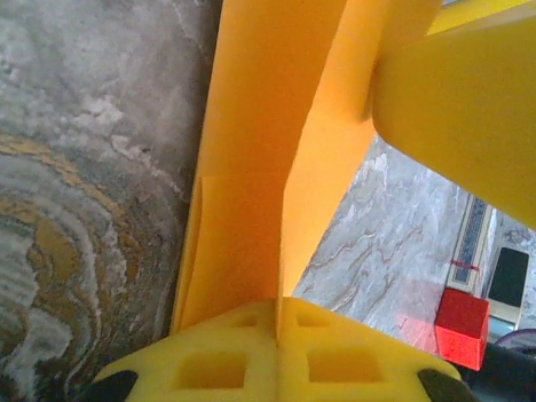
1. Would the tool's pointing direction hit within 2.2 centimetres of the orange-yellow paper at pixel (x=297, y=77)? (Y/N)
N
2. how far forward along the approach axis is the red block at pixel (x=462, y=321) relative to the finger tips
approx. 15.9 centimetres
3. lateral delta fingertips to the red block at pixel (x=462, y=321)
13.0 centimetres right
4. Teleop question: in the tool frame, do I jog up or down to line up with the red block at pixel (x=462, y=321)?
down
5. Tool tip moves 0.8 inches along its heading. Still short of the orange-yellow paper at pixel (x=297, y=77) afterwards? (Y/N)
N
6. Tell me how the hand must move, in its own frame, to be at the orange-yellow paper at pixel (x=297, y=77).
0.4 centimetres right, 5.0 centimetres up, 0.9 centimetres forward
